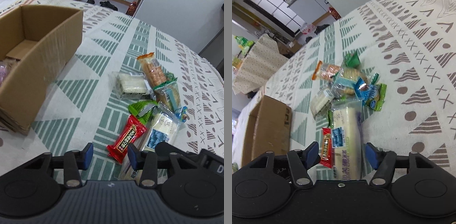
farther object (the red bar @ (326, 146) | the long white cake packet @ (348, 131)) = the red bar
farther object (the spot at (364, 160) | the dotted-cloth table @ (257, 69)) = the dotted-cloth table @ (257, 69)
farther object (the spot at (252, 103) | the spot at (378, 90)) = the spot at (252, 103)
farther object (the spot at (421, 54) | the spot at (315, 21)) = the spot at (315, 21)
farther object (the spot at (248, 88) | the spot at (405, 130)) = the spot at (248, 88)
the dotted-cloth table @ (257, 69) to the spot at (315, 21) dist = 200.7 cm
